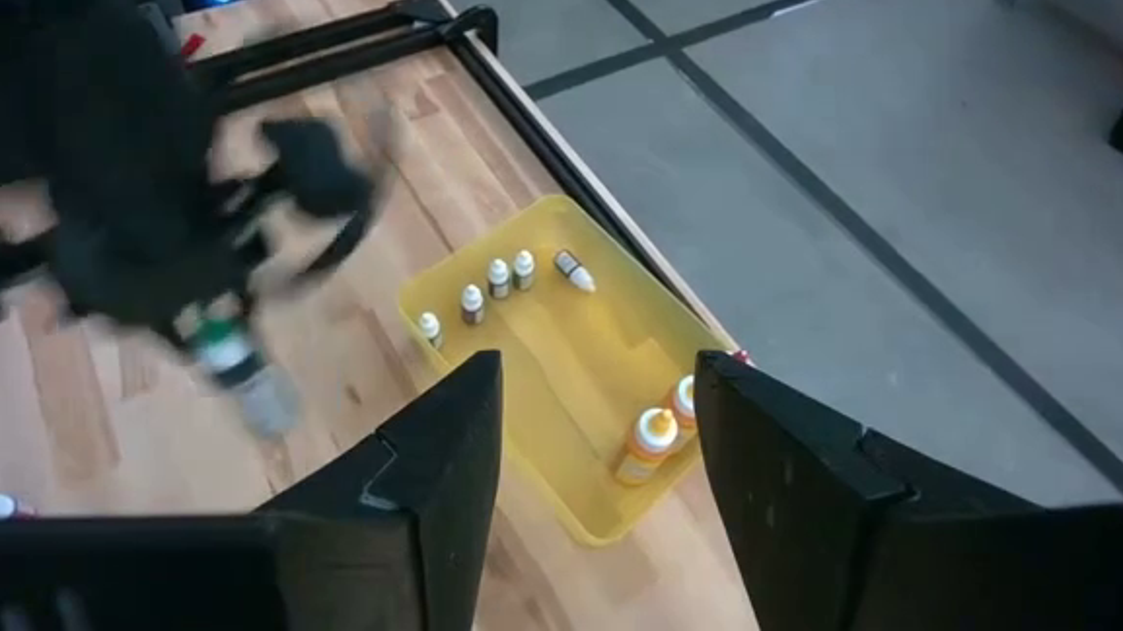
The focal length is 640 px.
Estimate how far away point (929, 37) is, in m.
2.389
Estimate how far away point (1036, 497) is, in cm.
143.2
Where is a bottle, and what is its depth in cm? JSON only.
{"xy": [250, 376], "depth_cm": 35.1}
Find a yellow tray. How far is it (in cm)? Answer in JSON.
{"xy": [600, 349], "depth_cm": 57.2}
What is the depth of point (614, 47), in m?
2.187
